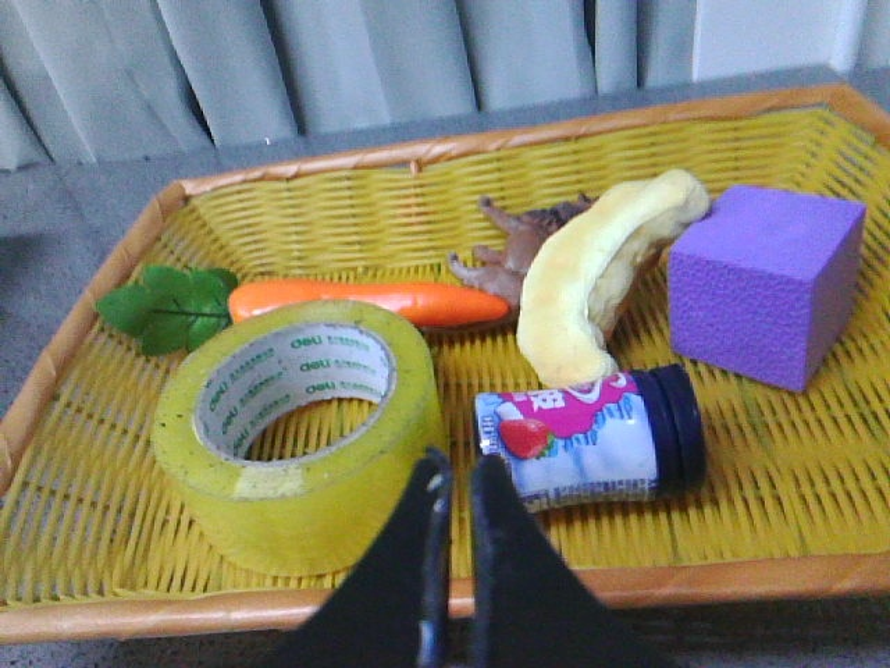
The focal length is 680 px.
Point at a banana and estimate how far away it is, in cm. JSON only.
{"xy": [598, 273], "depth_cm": 31.0}
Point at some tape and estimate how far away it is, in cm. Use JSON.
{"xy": [299, 433], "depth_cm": 32.2}
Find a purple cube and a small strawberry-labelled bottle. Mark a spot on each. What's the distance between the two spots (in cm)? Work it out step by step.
Purple cube: at (764, 279), depth ≈ 26.7 cm
Small strawberry-labelled bottle: at (593, 436), depth ≈ 24.0 cm
Difference in the image plane ≈ 9.2 cm
Depth difference = 26.7 - 24.0 = 2.7 cm
Straight-line distance = sqrt(difference in the image plane^2 + depth difference^2) = sqrt(9.2^2 + 2.7^2) = 9.6 cm
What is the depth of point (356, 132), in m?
0.610
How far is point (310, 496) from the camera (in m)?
0.232
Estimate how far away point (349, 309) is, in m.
0.308
